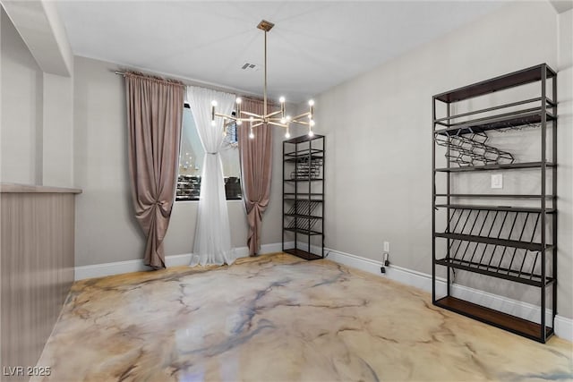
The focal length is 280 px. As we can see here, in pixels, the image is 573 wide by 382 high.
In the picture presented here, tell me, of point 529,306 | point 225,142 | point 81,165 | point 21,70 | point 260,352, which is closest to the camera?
point 260,352

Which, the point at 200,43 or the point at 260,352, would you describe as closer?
the point at 260,352

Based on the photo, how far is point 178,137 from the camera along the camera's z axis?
384cm

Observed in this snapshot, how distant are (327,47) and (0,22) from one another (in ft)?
10.2

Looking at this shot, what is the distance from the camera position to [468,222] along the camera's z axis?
8.65 ft

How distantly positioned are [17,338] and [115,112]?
2.90m

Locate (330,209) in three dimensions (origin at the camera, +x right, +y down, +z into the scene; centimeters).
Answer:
(67, 29, 430)

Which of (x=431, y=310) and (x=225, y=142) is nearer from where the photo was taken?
(x=431, y=310)

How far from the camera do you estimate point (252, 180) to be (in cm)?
446

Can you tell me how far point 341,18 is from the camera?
102 inches

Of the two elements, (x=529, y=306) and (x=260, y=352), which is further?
(x=529, y=306)

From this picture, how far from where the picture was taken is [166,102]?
12.4ft

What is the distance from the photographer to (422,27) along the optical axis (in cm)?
272

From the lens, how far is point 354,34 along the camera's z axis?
2844 millimetres

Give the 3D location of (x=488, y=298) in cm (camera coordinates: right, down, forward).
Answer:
(176, 94, 248)

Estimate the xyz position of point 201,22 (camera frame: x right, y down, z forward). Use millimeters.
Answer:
(-796, -1584, 2672)

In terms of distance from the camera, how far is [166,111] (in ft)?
12.4

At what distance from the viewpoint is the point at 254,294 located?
2.87 meters

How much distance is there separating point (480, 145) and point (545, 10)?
1.07 m

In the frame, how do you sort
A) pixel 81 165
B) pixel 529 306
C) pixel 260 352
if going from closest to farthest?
pixel 260 352 < pixel 529 306 < pixel 81 165

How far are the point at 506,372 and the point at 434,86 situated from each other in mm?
2506

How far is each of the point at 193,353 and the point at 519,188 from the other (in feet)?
9.03

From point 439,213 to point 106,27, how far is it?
376cm
